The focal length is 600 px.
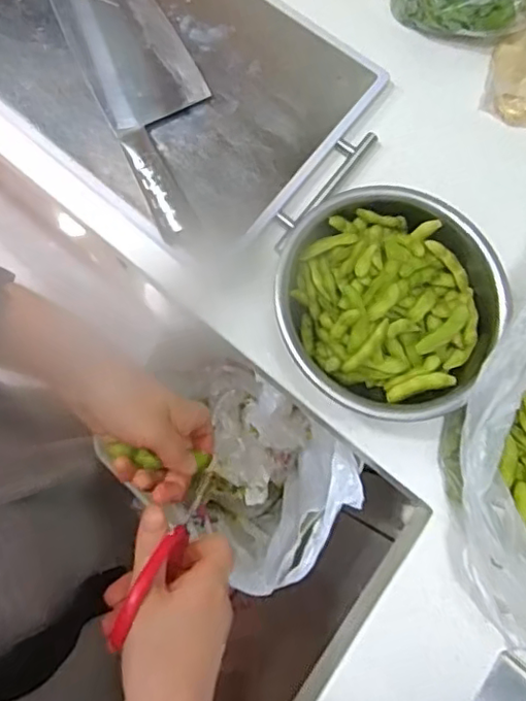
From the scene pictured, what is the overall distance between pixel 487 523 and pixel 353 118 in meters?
0.355

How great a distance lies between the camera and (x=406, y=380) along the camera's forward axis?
1.633 feet

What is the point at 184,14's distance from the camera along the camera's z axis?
0.552 meters

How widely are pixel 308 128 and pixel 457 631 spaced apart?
42.4 centimetres

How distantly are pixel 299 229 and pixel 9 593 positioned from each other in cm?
31.8

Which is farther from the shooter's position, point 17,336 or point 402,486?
point 402,486

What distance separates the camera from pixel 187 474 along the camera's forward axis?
45.2 cm

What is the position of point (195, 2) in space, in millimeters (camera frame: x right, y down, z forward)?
(-68, -358, 555)

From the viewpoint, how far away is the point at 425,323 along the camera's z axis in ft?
1.657

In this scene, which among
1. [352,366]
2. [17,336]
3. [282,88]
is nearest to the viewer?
[17,336]

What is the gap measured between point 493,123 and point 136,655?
0.538 metres

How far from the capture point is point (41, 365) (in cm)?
39.0

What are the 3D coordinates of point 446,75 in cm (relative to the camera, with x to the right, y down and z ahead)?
(19.2, -28.8, 59.6)

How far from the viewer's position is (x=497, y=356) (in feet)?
1.541

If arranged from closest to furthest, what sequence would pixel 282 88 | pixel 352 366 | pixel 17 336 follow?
pixel 17 336 < pixel 352 366 < pixel 282 88

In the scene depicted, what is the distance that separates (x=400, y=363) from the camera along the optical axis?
1.661ft

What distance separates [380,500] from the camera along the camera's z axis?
81.5cm

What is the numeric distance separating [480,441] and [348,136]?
0.952ft

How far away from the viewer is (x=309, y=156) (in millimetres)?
545

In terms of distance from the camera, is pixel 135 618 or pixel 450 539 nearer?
pixel 135 618

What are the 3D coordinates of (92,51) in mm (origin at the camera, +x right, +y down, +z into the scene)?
(-169, -296, 538)

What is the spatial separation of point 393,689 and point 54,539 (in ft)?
0.903

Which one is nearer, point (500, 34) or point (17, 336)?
point (17, 336)
